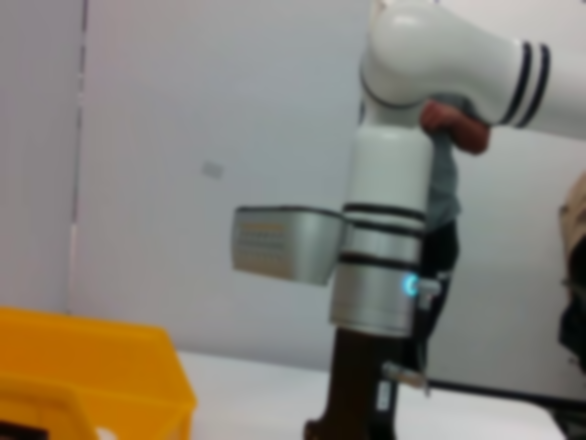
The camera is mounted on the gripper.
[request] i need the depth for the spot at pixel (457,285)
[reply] 99.8 inches
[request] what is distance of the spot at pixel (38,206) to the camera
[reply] 28.3 inches
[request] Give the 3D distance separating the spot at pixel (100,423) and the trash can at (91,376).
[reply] 1.6 inches
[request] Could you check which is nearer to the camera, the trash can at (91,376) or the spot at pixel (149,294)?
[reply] The trash can at (91,376)
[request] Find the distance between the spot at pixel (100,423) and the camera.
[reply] 18.8 inches
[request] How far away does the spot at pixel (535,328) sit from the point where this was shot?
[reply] 98.8 inches
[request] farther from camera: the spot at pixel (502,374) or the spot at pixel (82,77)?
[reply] The spot at pixel (502,374)
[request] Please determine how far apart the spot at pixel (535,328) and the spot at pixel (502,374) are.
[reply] 10.4 inches
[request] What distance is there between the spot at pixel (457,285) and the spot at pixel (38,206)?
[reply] 84.2 inches
